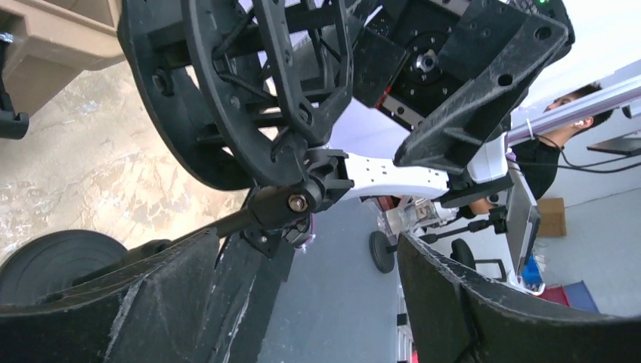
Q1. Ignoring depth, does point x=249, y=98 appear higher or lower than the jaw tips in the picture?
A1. Point x=249, y=98 is higher in the picture.

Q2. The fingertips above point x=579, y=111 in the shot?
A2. No.

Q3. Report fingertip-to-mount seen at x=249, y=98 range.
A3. Around 7.0 cm, I'd say.

